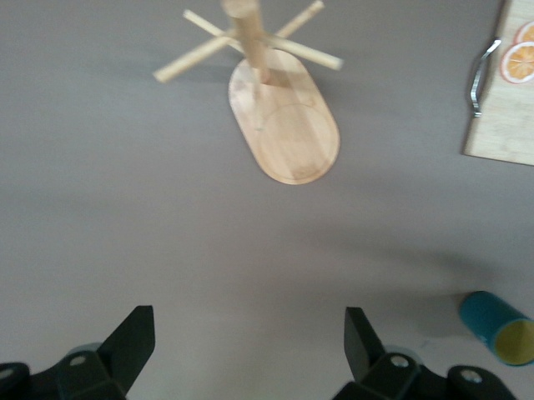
Question: If I wanted my jaws lined up with the post at [244, 14], how far would I slide sideways?
Answer: left: 0.8cm

Question: lateral/vertical alignment correction for the board at [288, 125]
(A) left: 3.9cm; down: 15.5cm
(B) left: 3.9cm; up: 15.5cm
(C) right: 3.9cm; up: 15.5cm
(D) right: 3.9cm; down: 15.5cm
Answer: C

Question: How far should I advance the hand so its fingertips are level with the post at [244, 14]?
(A) 5.5cm
(B) 8.3cm
(C) 3.6cm
(D) 2.4cm
Answer: B

Question: How far must the jaws travel forward to reach the level of the board at [288, 125]?
(A) 57.3cm
(B) 140.1cm
(C) 36.6cm
(D) 89.6cm
Answer: C

Question: Measure how far the post at [244, 14] sits above or below the gripper's centerline in the wrist view.
(A) down: 19.1cm
(B) up: 19.1cm
Answer: B

